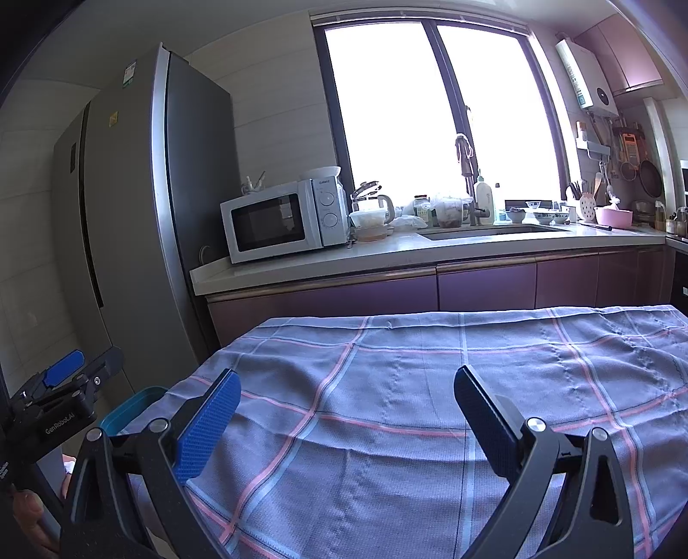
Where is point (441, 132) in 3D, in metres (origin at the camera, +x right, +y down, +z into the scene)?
(0.510, -0.887, 1.145)

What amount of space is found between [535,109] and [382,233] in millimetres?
1406

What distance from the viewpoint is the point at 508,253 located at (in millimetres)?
655

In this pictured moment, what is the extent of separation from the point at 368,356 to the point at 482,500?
260 mm

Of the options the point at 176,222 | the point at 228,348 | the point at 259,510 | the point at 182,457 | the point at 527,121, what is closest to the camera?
the point at 182,457

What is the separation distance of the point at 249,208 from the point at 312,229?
0.874ft

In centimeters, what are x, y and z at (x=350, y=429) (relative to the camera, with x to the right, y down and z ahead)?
(0.4, 13.2, 24.2)

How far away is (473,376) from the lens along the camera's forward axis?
0.093 metres

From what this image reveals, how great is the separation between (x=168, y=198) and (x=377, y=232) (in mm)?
770

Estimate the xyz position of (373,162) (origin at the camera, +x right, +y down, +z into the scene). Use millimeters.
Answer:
(141, -699, 1230)

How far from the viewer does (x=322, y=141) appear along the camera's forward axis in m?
1.119

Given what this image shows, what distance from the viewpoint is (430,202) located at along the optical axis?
1157 millimetres

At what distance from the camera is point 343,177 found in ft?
4.073

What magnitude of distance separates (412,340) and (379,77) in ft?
4.750

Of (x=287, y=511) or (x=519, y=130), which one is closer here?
(x=287, y=511)

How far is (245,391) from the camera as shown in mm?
323

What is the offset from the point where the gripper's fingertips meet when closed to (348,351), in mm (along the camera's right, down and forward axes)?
(2, 45, 263)

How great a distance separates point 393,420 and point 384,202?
1.029 meters

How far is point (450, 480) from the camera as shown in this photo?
0.162m

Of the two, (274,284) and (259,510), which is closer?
(259,510)

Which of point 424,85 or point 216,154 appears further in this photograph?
point 424,85

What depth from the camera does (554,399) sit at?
0.203 metres

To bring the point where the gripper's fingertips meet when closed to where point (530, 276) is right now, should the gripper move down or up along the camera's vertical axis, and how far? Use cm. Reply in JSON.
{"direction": "up", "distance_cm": 10.2}

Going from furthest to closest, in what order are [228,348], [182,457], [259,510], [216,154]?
1. [216,154]
2. [228,348]
3. [259,510]
4. [182,457]

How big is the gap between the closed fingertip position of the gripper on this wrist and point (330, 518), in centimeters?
13.2

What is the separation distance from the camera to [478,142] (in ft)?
3.762

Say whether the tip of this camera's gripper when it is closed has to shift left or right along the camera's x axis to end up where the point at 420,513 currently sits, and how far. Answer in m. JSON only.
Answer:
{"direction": "right", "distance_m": 0.054}
